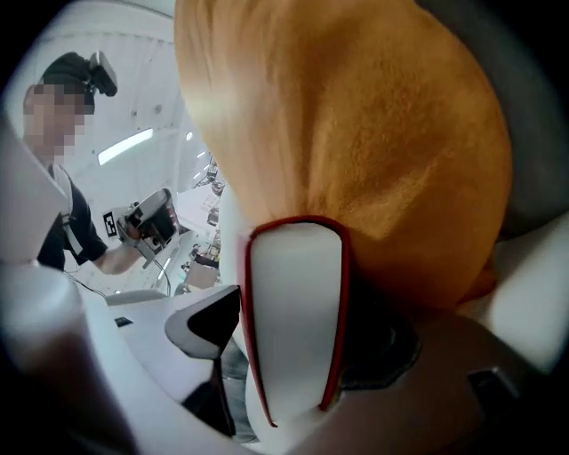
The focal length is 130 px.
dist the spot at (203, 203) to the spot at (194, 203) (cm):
46
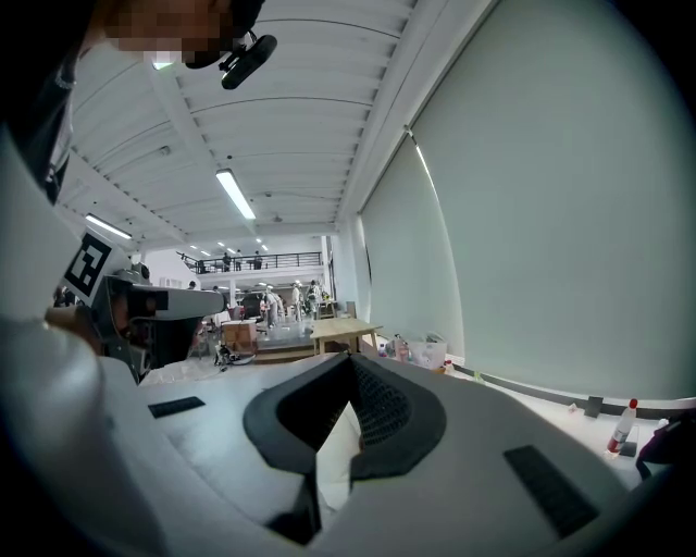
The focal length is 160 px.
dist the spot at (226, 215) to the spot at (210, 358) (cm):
304
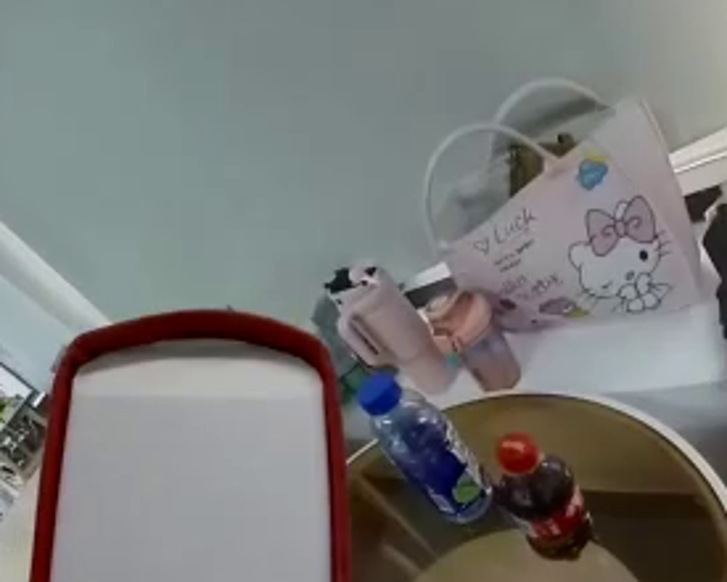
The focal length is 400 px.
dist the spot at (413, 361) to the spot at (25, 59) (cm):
106
